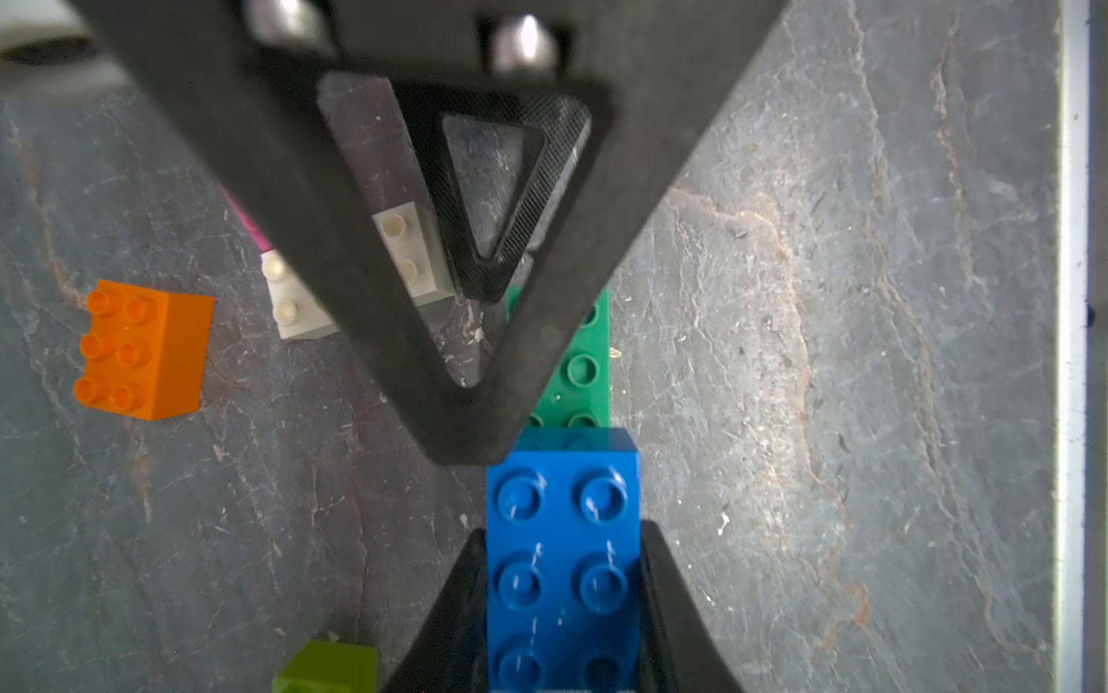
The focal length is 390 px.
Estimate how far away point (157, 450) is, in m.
0.17
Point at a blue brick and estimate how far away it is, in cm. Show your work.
Pixel: (563, 487)
Edges: (488, 560), (637, 560)
Apparent size = 637 - 488 = 149 px
Actual size ~ 2.9 cm
Depth = focal length * actual size / apparent size = 390 * 2.9 / 149 = 7.6 cm
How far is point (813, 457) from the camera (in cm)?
14.8
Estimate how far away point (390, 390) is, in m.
0.06
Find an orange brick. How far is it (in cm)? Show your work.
Pixel: (144, 345)
Edges: (133, 416), (152, 290)
Apparent size = sqrt((152 - 133)**2 + (416 - 290)**2) = 127 px
Actual size ~ 4.7 cm
Depth = focal length * actual size / apparent size = 390 * 4.7 / 127 = 14.4 cm
